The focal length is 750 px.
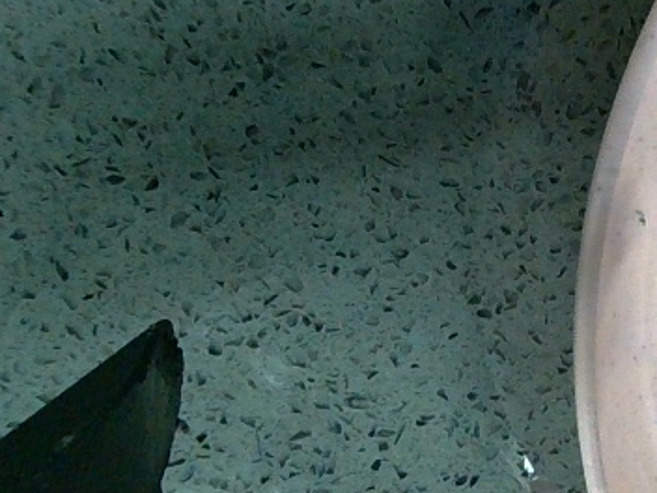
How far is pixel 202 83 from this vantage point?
126 mm

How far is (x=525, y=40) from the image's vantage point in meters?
0.125

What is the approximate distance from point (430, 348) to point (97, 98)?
0.071 metres

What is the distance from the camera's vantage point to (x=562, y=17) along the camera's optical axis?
0.409ft

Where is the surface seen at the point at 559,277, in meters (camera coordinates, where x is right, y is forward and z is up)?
(0.042, 0.133, -0.006)

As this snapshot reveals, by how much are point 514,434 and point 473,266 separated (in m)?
0.033

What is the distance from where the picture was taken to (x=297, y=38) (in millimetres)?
125

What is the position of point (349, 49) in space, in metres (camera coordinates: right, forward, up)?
(0.004, 0.126, 0.034)

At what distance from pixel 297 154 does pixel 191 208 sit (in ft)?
0.066

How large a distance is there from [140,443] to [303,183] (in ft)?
0.175

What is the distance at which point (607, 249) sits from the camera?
104mm

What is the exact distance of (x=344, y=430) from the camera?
137 millimetres

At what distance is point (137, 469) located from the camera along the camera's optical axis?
0.092 meters

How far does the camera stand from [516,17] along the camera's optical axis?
0.409ft

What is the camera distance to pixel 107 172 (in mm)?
129

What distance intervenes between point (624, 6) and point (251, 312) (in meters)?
0.085

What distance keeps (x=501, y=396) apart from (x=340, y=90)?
6.3 cm

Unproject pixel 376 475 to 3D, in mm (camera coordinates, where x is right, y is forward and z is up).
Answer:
(9, 139, -42)
